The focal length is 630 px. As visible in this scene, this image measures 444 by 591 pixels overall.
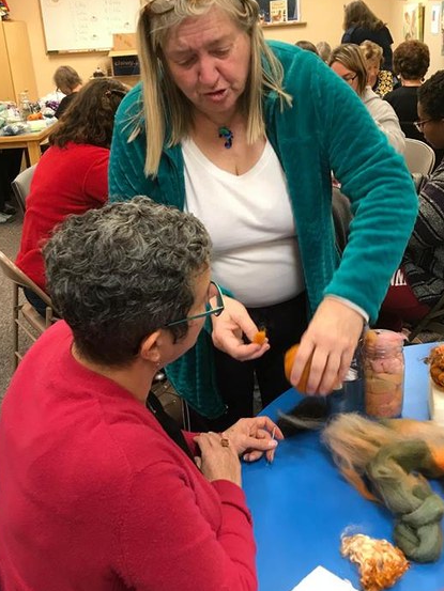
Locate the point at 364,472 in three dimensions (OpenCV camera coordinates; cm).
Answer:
(25, 31, 112)

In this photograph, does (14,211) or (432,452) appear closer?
(432,452)

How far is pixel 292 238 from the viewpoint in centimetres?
142

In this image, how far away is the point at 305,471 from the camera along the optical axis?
1159 millimetres

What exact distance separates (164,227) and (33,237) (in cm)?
198

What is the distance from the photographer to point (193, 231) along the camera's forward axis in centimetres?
91

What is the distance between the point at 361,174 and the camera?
125 cm

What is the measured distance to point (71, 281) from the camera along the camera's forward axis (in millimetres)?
835

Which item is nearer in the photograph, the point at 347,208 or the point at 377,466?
the point at 377,466

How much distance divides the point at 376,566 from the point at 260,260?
0.70m

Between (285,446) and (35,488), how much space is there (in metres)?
0.56

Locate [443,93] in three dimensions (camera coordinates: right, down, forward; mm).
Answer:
(908, -830, 2580)

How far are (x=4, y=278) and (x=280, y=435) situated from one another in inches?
149

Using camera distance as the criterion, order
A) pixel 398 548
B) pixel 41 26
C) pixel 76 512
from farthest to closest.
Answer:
1. pixel 41 26
2. pixel 398 548
3. pixel 76 512

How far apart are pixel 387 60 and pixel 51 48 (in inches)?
205

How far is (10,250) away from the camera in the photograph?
5041mm

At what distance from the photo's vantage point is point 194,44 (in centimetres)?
116

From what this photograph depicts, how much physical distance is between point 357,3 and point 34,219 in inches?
164

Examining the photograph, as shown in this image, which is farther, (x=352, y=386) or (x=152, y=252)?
(x=352, y=386)

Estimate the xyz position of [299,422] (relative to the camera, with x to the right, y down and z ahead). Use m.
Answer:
(0.15, 0.25, 1.26)

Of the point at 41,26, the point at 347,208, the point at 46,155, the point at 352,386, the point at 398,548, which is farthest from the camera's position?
the point at 41,26

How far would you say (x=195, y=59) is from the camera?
1.19 meters

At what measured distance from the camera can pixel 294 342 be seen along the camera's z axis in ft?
5.17
